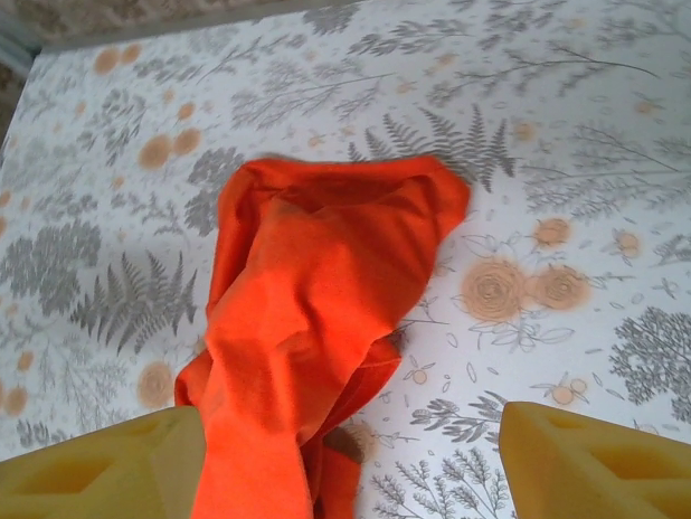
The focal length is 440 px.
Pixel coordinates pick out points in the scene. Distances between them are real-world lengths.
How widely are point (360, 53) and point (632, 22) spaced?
0.213 m

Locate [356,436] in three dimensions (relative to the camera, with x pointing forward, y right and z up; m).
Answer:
(0.305, 0.007, -0.124)

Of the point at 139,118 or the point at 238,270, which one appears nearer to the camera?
the point at 238,270

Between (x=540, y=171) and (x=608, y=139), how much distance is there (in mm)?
49

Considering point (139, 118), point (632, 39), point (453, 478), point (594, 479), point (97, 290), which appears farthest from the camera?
point (139, 118)

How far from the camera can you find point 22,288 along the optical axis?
47.5 cm

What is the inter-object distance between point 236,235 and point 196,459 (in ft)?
0.831

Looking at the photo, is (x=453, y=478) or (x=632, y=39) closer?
(x=453, y=478)

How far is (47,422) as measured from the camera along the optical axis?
0.410 m

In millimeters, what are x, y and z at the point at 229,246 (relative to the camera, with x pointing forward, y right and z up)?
(327, -87, 10)

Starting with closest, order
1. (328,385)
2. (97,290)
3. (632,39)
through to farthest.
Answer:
(328,385), (632,39), (97,290)

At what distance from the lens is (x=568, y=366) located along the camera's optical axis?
27.1 cm

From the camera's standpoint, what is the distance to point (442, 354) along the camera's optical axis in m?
0.300

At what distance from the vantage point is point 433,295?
0.313 m

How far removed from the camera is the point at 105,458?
0.230 ft

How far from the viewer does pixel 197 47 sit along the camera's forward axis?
480mm

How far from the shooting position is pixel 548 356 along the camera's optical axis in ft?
0.907

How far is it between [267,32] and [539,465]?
47.2cm

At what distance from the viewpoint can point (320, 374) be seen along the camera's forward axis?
0.241m

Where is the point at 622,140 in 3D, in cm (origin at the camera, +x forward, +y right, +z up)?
(29.5, 19.0, 8.2)

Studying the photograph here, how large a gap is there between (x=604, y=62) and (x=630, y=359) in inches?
8.34

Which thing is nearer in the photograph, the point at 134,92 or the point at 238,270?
the point at 238,270

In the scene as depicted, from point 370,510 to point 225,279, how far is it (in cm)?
18.8
